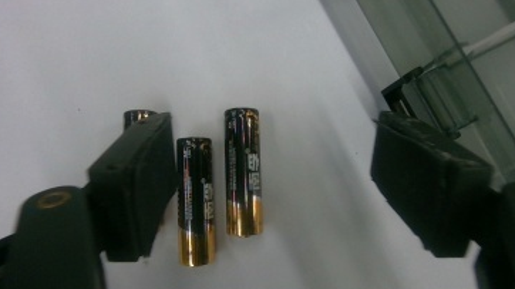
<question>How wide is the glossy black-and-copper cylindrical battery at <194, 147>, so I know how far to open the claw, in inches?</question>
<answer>~0.5 inches</answer>
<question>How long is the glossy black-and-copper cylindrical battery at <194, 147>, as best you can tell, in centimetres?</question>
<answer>~4.8 centimetres</answer>
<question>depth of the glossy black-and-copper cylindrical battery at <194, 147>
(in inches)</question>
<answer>~4.7 inches</answer>
